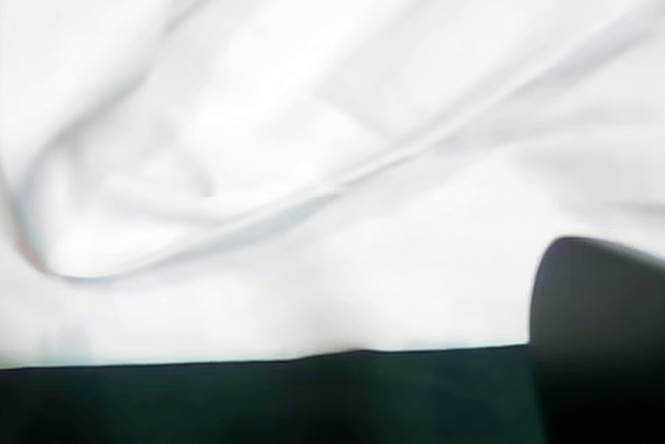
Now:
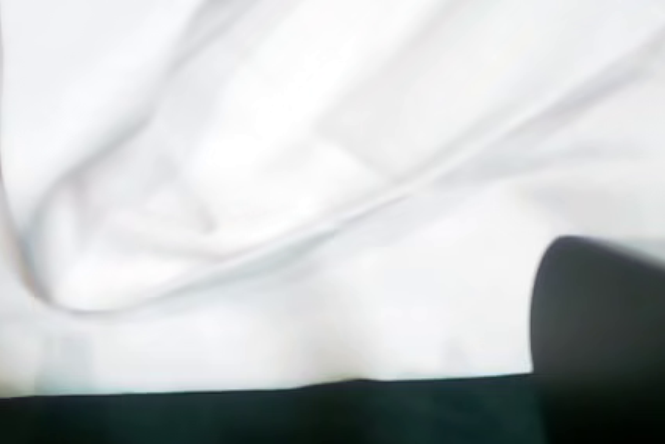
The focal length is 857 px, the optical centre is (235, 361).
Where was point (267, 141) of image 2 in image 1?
[267, 105]
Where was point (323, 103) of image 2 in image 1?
[325, 66]
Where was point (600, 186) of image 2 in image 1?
[607, 151]
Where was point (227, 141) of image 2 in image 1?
[226, 105]
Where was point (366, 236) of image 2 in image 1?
[368, 203]
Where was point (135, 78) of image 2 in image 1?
[131, 34]
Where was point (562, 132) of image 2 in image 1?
[569, 94]
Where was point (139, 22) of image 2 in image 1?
out of view
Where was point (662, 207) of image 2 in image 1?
out of view
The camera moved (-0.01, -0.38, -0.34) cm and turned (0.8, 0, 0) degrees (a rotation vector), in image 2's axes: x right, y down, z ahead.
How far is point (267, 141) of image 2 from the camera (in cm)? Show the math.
Same point in image 1: (267, 105)
Lens distortion: small
Without the rotation = (267, 105) rotated by (-0.8, 0, 0) degrees = (267, 118)
Parallax in y = 118 - 141 = -23 px
Pixels from centre = 118 - 361 = -243 px
Depth = (focal length * move down - pixels from centre * move ahead) / parallax = (857 * (-0.38) - (-243) * (-0.34)) / (-23) = (-325.66 - 82.62) / (-23) = -408.28 / (-23) = 17.8 cm
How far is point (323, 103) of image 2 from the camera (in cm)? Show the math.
Same point in image 1: (325, 66)
Lens distortion: small
Without the rotation = (325, 66) rotated by (-0.8, 0, 0) degrees = (325, 79)
Parallax in y = 79 - 103 = -24 px
Pixels from centre = 79 - 361 = -282 px
Depth = (focal length * move down - pixels from centre * move ahead) / parallax = (857 * (-0.38) - (-282) * (-0.34)) / (-24) = (-325.66 - 95.88) / (-24) = -421.54 / (-24) = 17.6 cm
